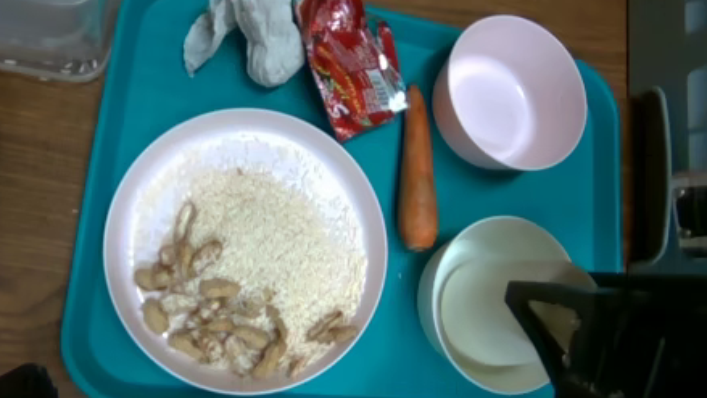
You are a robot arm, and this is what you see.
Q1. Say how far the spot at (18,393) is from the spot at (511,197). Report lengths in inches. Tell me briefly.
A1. The distance of the spot at (18,393) from the spot at (511,197) is about 15.8 inches.

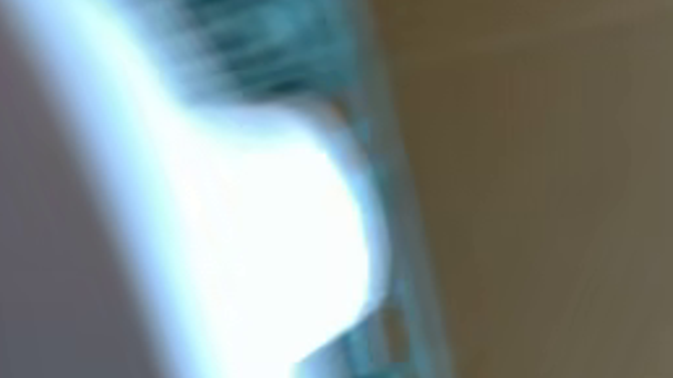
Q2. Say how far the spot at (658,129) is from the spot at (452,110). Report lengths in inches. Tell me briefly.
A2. The distance of the spot at (658,129) from the spot at (452,110) is about 7.2 inches.

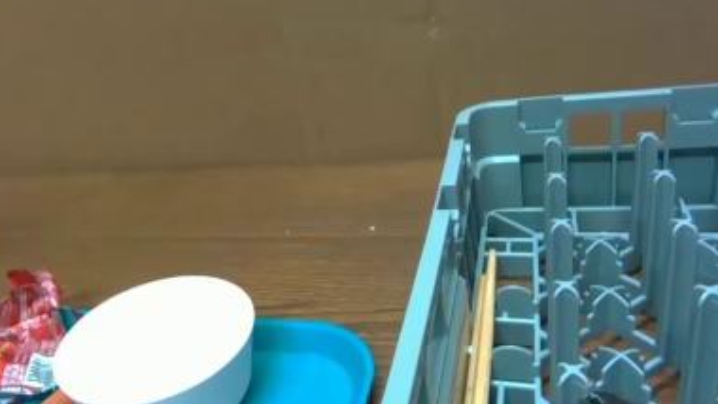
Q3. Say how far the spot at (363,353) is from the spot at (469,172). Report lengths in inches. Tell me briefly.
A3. The distance of the spot at (363,353) from the spot at (469,172) is about 5.6 inches.

